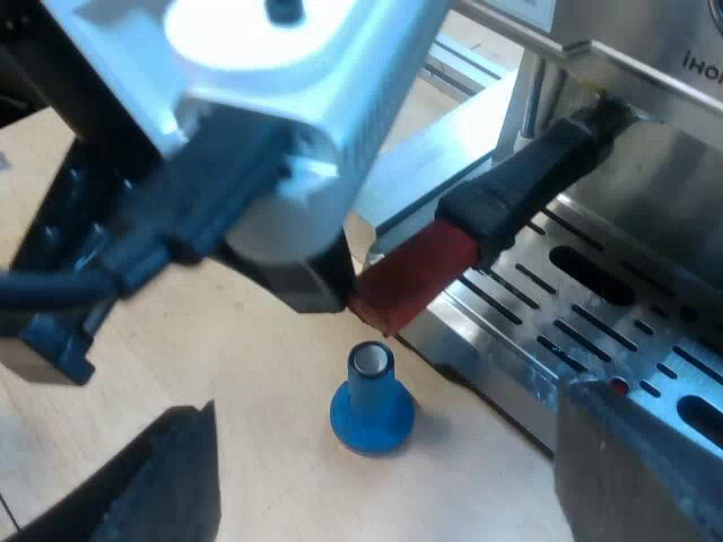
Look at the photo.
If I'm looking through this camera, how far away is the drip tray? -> 401 millimeters
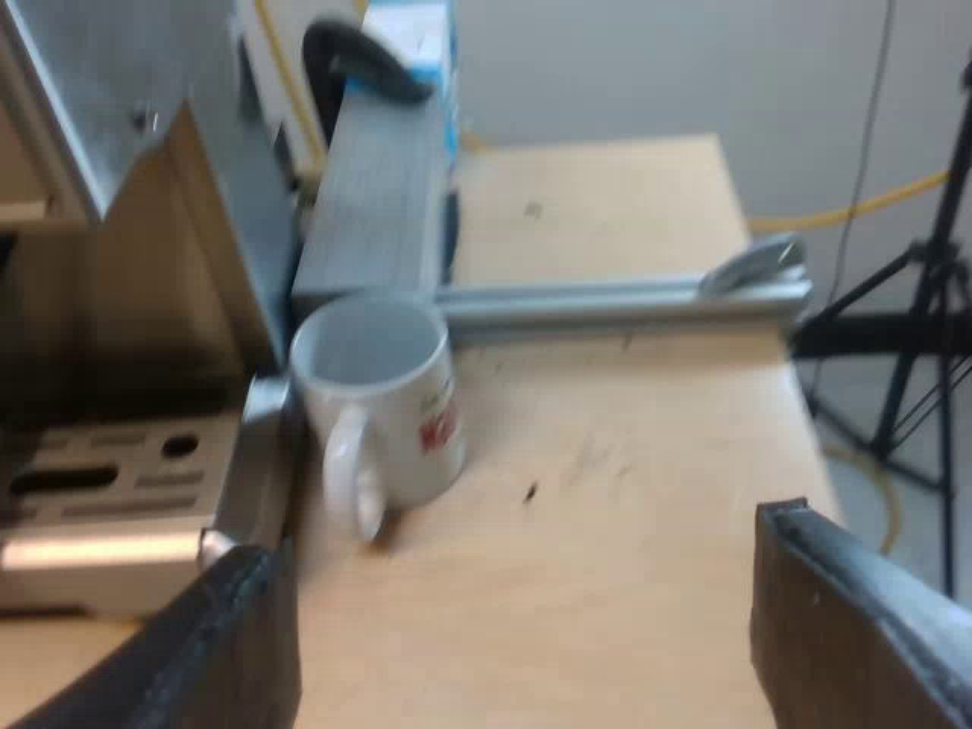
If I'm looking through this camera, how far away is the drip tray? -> 457 millimeters
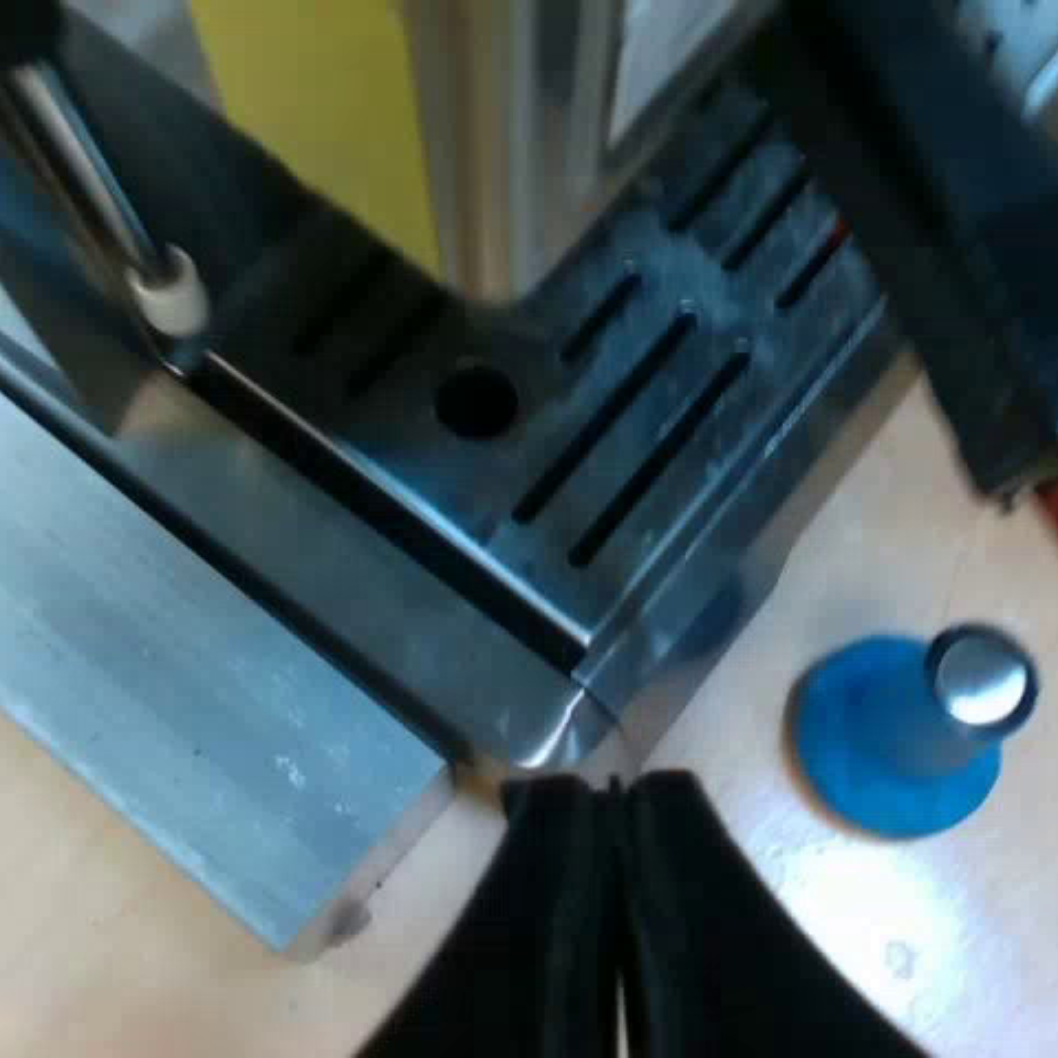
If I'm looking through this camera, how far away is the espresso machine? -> 301 millimeters
